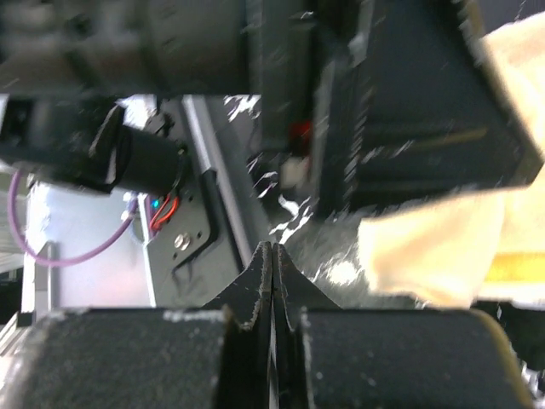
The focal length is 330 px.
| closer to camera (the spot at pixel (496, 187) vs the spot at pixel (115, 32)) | the spot at pixel (115, 32) |
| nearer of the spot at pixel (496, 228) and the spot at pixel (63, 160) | the spot at pixel (496, 228) |
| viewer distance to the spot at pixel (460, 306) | 15 cm |
